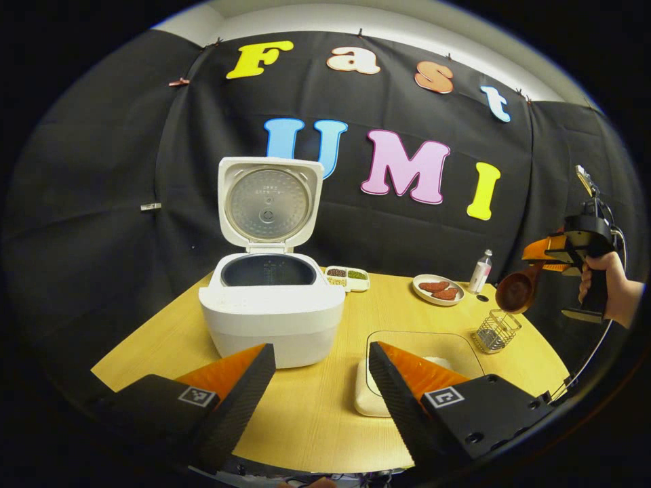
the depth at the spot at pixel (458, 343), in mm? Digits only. 431
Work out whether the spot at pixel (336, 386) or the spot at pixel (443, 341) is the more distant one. spot at pixel (443, 341)
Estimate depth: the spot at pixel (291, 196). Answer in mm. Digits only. 504
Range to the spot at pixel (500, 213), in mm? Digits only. 791
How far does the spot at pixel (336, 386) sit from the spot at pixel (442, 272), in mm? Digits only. 804
